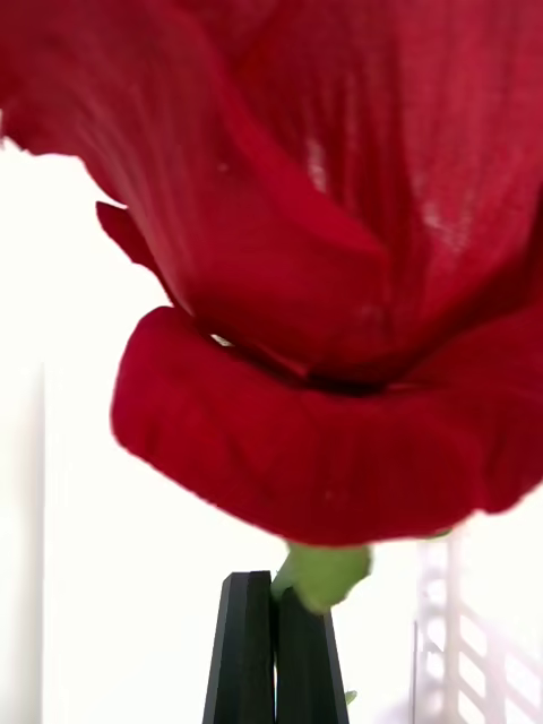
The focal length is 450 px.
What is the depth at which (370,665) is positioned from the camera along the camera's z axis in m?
0.293

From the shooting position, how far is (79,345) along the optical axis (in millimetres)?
270

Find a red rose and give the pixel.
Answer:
[328,273]

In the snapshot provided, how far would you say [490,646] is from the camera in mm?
266

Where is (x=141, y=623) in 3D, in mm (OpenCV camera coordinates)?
(-75, 159, 269)

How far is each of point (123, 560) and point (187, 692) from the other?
0.305 ft

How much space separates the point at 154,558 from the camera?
0.270 metres

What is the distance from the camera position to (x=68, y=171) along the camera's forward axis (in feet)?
0.881

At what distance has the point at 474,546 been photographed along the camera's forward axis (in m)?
0.282

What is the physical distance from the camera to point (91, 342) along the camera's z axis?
0.269 meters

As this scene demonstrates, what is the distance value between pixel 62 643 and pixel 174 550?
87 millimetres

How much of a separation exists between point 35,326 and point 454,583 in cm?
31.4

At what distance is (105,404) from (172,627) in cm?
14.3

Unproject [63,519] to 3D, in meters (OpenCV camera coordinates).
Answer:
(-0.121, 0.094, 0.266)

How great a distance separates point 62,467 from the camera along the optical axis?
26.7 cm
